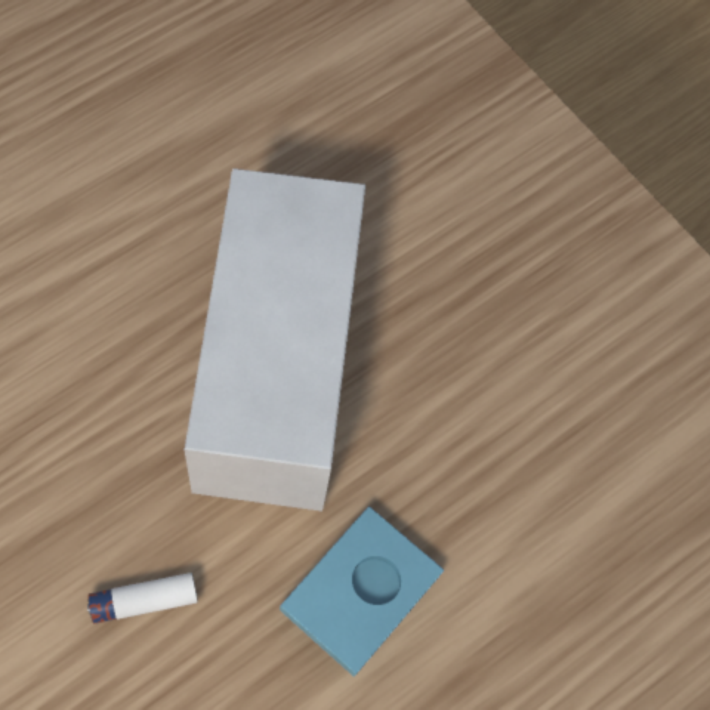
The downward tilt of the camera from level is 67°.
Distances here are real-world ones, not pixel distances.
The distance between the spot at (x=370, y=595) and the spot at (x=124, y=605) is 5 inches.
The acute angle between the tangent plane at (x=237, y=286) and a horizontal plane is 0°.
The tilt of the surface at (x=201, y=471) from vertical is 0°.
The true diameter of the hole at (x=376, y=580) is 1 inch.
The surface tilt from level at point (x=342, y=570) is 0°.
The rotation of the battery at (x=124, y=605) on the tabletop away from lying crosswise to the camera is 13°.
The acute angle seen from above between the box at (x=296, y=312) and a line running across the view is 84°.
